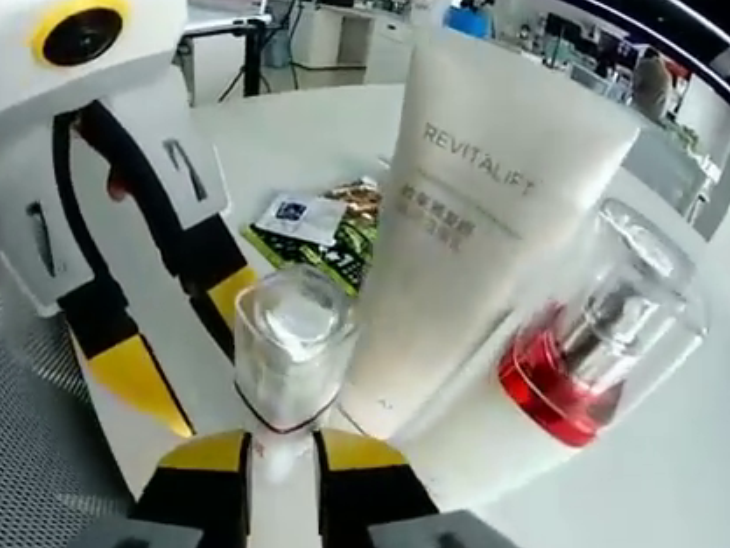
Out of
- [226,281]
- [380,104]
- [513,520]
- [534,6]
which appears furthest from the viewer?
[534,6]

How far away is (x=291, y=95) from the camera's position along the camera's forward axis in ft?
1.802

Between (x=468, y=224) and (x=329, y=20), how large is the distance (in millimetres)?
3652

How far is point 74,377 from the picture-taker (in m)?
0.168

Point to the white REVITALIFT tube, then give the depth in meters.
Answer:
[473, 223], 0.089 meters

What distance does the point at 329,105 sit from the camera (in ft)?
1.782

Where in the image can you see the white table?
[709,459]

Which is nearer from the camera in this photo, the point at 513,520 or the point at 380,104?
the point at 513,520

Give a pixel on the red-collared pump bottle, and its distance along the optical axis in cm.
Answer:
[596,338], 7.4 cm

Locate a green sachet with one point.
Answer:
(314, 238)

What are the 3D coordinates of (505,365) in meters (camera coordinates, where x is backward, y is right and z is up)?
(-0.091, 0.038, -0.024)

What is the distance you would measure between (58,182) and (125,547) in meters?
0.109

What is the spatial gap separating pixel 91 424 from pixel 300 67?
3.680 meters

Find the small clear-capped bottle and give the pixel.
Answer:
(289, 345)

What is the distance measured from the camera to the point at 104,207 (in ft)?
0.886

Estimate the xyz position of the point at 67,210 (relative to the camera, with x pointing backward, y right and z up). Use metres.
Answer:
(-0.089, -0.094, 0.021)

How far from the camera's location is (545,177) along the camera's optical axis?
2.91 inches

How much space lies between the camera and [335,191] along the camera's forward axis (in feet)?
1.142

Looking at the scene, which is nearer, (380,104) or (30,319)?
(30,319)

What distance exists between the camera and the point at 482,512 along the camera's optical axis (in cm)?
16.7

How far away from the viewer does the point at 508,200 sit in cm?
8.2

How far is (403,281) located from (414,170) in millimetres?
32
